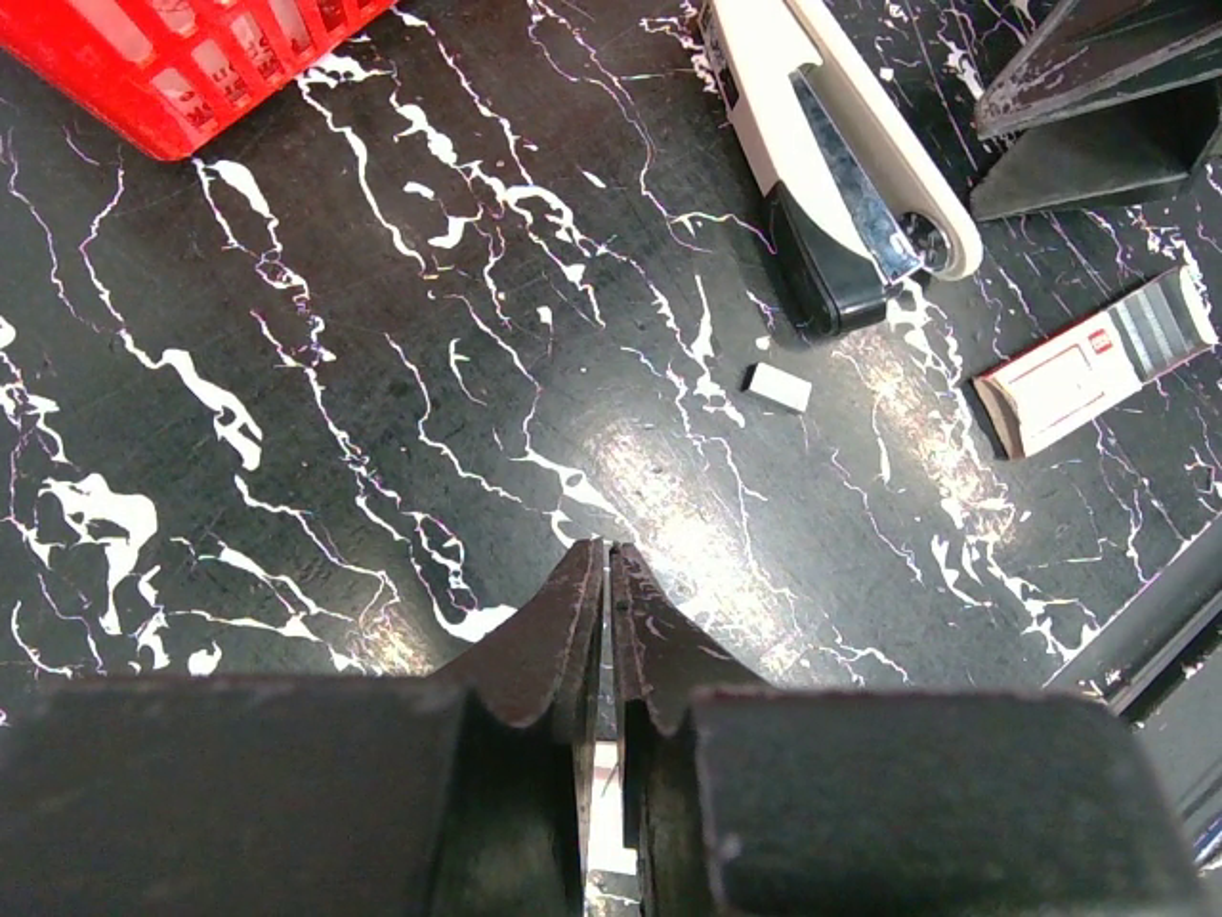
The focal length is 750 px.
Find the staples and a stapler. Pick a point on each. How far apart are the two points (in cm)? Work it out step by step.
Staples: at (778, 386), depth: about 30.3 cm
Stapler: at (841, 153), depth: about 29.2 cm
Offset across the image: about 9.4 cm
Depth offset = 30.3 - 29.2 = 1.1 cm
Distance = sqrt(offset across the image^2 + depth offset^2) = sqrt(9.4^2 + 1.1^2) = 9.5 cm
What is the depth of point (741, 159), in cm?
31.2
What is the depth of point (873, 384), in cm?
31.8
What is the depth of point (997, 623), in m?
0.32
